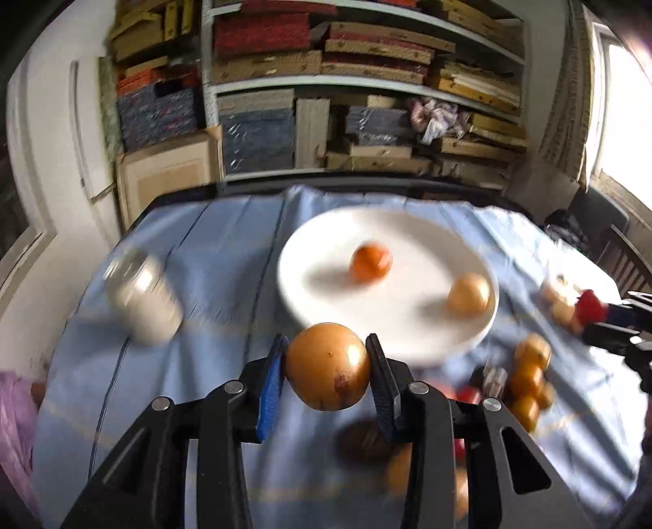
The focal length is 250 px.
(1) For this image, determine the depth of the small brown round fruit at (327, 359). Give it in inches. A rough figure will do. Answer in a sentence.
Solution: In camera coordinates, the small brown round fruit at (327, 359) has a depth of 4 inches.
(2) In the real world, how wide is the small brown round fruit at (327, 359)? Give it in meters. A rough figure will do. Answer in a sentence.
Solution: The small brown round fruit at (327, 359) measures 0.04 meters across.
